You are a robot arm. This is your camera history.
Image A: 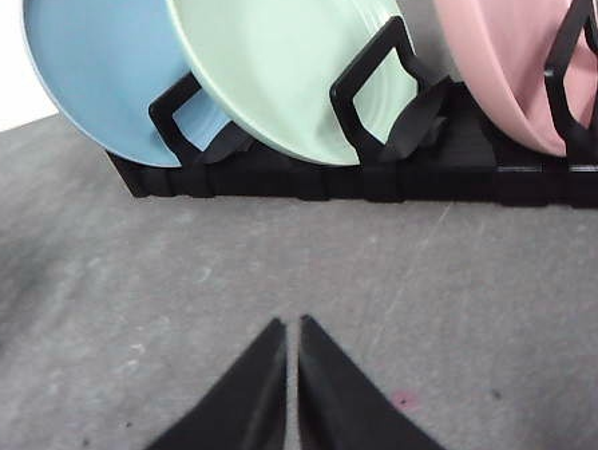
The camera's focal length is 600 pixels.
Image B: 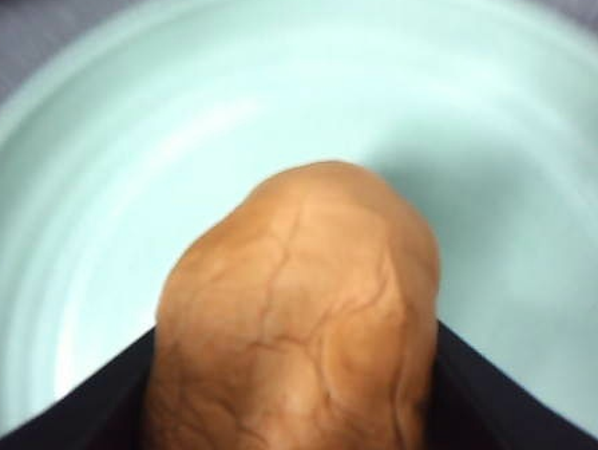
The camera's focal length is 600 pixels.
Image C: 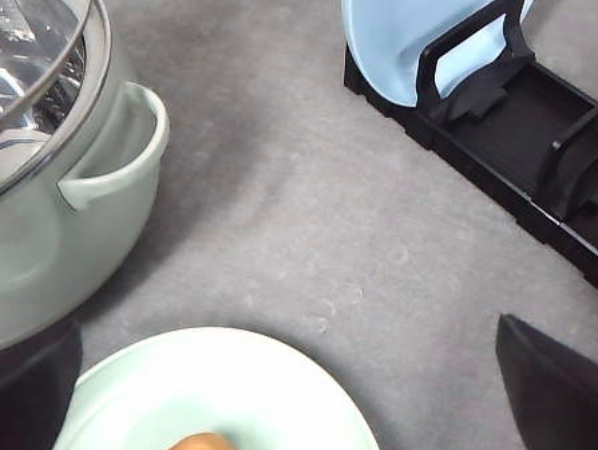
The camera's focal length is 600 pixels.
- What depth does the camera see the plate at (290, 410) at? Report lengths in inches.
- 13.8 inches
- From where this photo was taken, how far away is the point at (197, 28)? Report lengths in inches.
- 20.7 inches
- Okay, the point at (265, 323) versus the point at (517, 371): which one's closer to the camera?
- the point at (517, 371)
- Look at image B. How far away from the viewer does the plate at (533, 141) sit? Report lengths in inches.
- 6.0 inches
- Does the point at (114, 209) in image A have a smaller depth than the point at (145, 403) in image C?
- no
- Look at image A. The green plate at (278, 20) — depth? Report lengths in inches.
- 16.2 inches
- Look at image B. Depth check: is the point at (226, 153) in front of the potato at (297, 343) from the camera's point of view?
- no
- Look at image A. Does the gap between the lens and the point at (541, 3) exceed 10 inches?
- yes
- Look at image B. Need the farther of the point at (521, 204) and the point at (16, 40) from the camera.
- the point at (16, 40)
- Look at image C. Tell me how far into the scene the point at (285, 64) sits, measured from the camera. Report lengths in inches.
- 19.8 inches
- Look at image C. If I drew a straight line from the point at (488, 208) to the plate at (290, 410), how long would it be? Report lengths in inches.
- 7.7 inches
